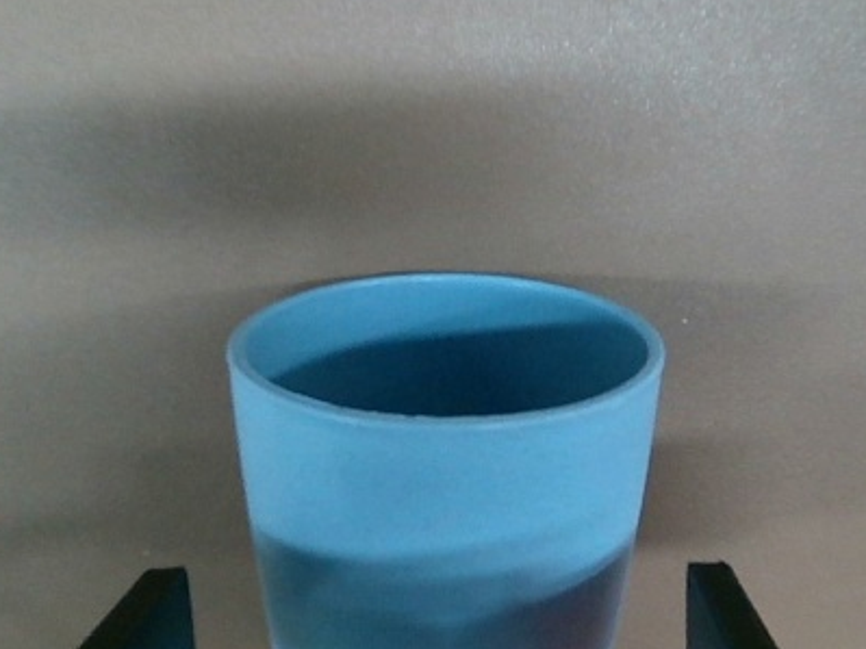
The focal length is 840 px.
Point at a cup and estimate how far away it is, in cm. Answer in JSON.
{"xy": [443, 428], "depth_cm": 12.8}
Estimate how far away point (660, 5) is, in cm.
17.5
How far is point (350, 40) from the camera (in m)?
0.17
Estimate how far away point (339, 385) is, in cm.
18.9
